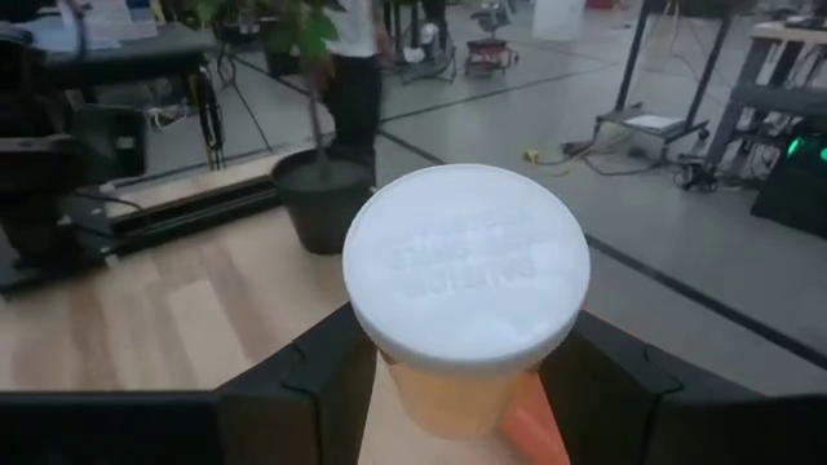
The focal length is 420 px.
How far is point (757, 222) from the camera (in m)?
2.106
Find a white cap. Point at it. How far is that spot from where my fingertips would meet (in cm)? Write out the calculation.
Where the fingertips would meet: pixel (455, 306), depth: about 10.9 cm
White cap: pixel (467, 249), depth: about 7.6 cm
Forward = object depth - fingertip depth = 7.6 - 10.9 = -3.3 cm
Right of the fingertips: about -0.1 cm
Down from the fingertips: about -1.6 cm
Distance = sqrt(forward^2 + right^2 + down^2) = sqrt((-3.3)^2 + (-0.1)^2 + (-1.6)^2) = 3.7 cm
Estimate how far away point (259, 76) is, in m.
4.345
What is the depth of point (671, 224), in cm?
210.7
